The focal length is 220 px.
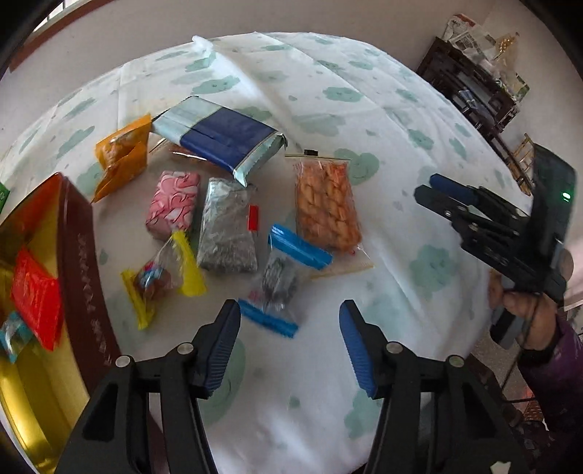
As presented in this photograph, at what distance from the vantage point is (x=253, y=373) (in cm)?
12.6

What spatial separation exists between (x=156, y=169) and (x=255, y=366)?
0.592ft

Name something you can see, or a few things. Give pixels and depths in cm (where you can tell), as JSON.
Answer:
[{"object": "pink packet", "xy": [173, 204], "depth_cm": 13.2}, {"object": "cloud-print tablecloth", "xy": [364, 120], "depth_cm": 24.5}, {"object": "dark shelf", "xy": [473, 76]}, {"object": "blue-and-silver pack", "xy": [222, 136], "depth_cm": 14.6}, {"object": "yellow-edged candy bag", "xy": [160, 279], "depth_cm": 11.6}, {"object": "red packet", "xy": [35, 295]}]

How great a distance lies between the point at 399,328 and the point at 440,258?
3.43 inches

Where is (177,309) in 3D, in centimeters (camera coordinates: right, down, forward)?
(-7.5, 4.0, 13.2)

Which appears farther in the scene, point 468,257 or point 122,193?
point 468,257

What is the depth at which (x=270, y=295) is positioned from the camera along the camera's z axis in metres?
0.137

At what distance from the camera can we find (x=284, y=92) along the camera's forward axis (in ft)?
0.788

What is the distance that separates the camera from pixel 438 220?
0.203m

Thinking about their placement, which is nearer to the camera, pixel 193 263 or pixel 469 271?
pixel 193 263

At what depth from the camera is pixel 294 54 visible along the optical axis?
11.96 inches

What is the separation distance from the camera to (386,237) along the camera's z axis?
18.0 cm

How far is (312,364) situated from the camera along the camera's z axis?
134mm

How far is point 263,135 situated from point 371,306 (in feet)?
0.491

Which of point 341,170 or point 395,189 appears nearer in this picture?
point 341,170

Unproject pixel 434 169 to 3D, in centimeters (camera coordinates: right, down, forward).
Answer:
(18.9, -10.3, 23.8)

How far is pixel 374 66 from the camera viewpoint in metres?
0.360

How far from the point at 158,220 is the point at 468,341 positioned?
0.290 m
